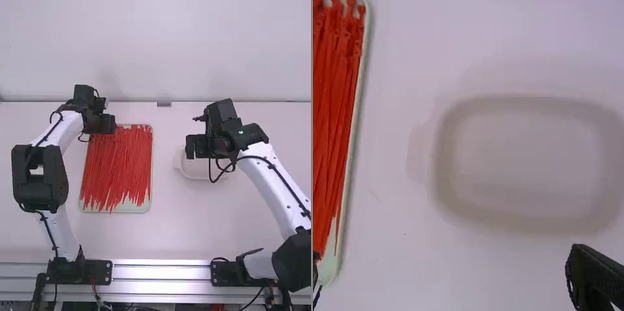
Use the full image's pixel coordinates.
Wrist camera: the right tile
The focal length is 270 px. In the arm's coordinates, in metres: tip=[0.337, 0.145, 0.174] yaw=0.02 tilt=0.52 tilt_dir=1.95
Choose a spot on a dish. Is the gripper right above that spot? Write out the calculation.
Dish: pixel (528, 162)
Going straight down, the gripper lands at: (481, 200)
Error right in the picture ≈ 0.052 m
Error up in the picture ≈ 0.041 m
Picture right, in the arm's axes = (cos(yaw), sin(yaw)) = (cos(0.02), sin(0.02)) = (1.000, 0.020)
Picture up, in the arm's axes = (-sin(yaw), cos(yaw)) = (-0.020, 1.000)
Move = error right × picture right + error up × picture up = 0.052 × (1.000, 0.020) + 0.041 × (-0.020, 1.000) = (0.051, 0.042) m
New position = tip + move = (0.337, 0.145) + (0.051, 0.042) = (0.388, 0.187) m
Length of the move = √(0.051² + 0.042²) = 0.066 m
Lined up (within 0.02 m)? 0.066 ≥ 0.02, so no
